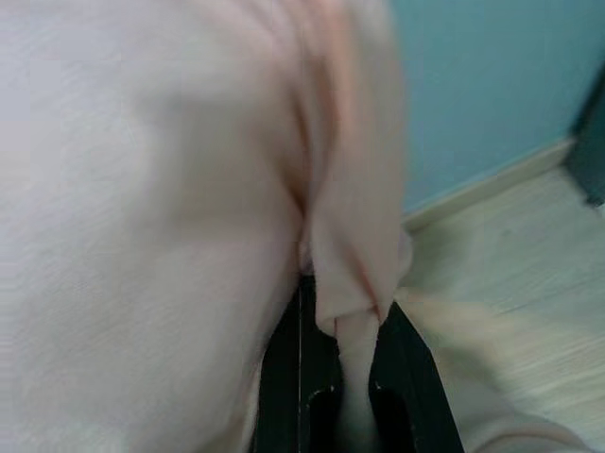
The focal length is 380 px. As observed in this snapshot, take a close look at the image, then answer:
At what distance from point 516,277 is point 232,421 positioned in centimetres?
59.1

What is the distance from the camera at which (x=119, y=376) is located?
0.229 ft

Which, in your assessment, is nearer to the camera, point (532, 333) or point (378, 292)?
point (378, 292)

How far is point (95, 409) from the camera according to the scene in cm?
6.9

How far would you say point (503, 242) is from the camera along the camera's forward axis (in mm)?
585

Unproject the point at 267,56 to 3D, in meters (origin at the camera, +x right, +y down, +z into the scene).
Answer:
(-0.007, -0.035, 0.080)

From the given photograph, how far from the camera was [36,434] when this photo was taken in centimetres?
6.9

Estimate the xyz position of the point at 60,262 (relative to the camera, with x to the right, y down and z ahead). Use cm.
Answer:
(-4.4, 0.7, 6.9)

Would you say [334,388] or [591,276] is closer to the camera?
[334,388]

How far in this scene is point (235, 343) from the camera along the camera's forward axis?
73mm

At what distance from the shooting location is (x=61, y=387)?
0.225ft

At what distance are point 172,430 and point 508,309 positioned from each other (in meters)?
0.59

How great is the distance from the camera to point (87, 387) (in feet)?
0.23

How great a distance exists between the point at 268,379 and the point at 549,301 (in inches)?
23.27

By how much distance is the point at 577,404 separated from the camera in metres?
0.49

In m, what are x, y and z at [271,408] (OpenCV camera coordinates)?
(-0.005, 0.030, 0.062)

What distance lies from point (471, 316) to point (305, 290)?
57.3 centimetres

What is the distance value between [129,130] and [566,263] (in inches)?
24.63

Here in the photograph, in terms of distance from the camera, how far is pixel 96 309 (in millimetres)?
70

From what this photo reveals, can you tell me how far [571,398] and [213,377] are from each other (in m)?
0.59

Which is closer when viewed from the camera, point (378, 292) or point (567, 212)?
point (378, 292)
